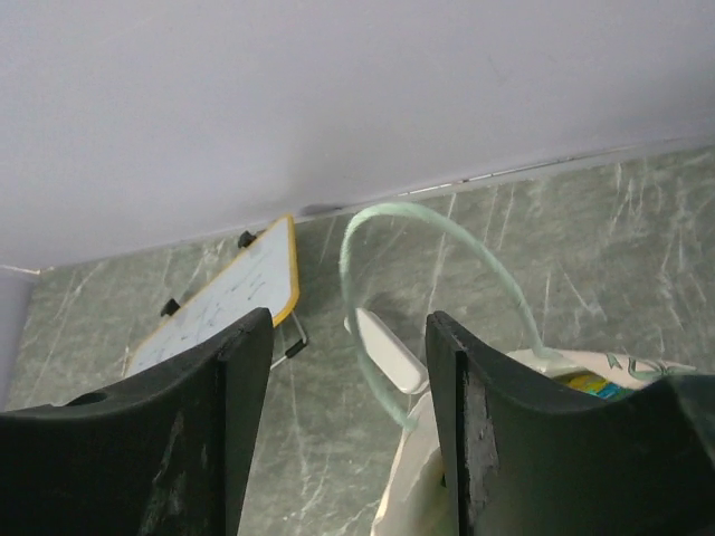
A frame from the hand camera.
| the spot at pixel column 255, row 344 depth (from camera) (centimetres) | 12.8 |
| the spot at pixel column 145, row 259 or the spot at pixel column 659, row 214 in front | spot at pixel column 659, row 214 |
| viewer distance to the spot at pixel column 211, row 461 (centimetres) | 9.3 |
| depth order the spot at pixel column 64, row 158 vs the spot at pixel column 130, row 241 - farther | spot at pixel column 130, row 241 |
| viewer distance to the spot at pixel column 153, row 414 (centimetres) | 7.0 |
| est. distance the spot at pixel column 145, row 259 to the spot at pixel column 211, row 461 (centimetres) | 66.4 |
